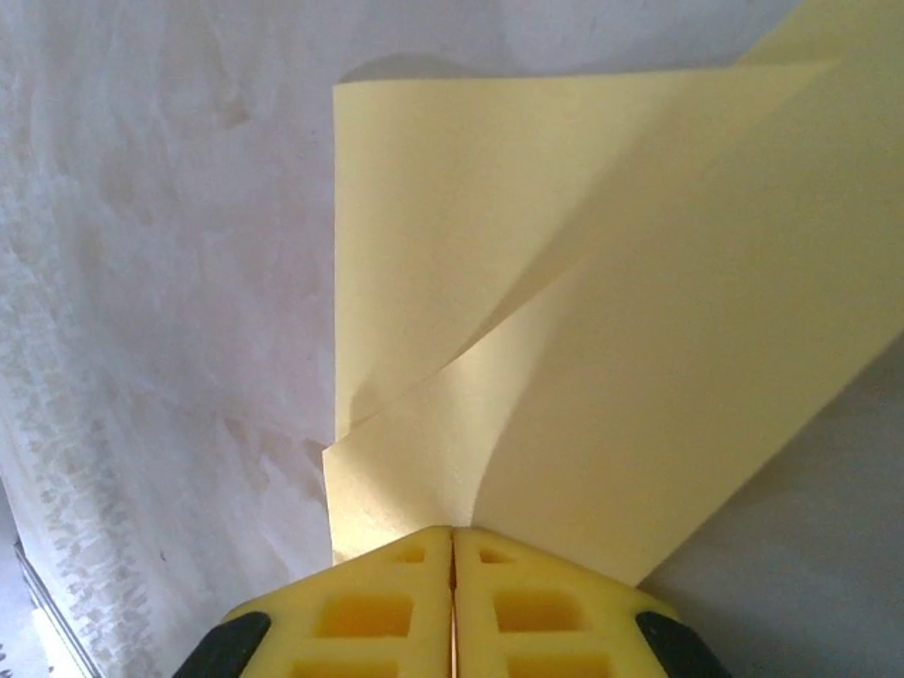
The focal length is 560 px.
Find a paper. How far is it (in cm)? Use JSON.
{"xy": [610, 410], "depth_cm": 6.9}
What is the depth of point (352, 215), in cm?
9.1
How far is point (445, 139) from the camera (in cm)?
7.4
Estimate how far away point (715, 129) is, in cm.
5.3
